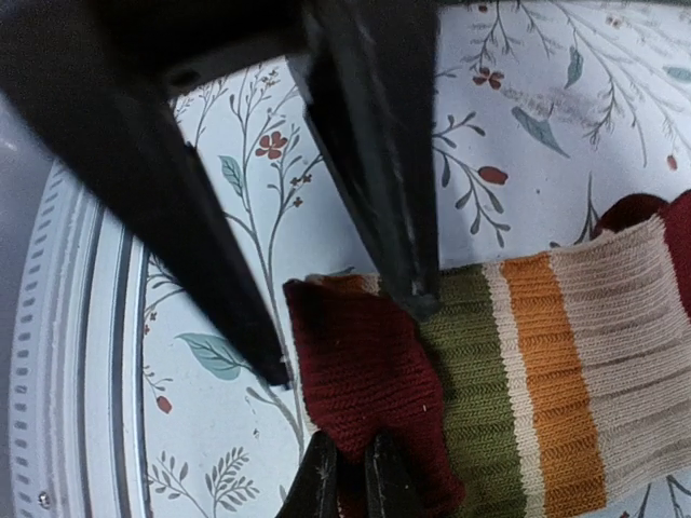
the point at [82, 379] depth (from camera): 142 millimeters
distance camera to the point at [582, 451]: 80 millimeters
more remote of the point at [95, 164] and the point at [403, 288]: the point at [403, 288]
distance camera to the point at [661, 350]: 82 millimeters
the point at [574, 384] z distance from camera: 89 millimeters
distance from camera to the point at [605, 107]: 126 millimeters
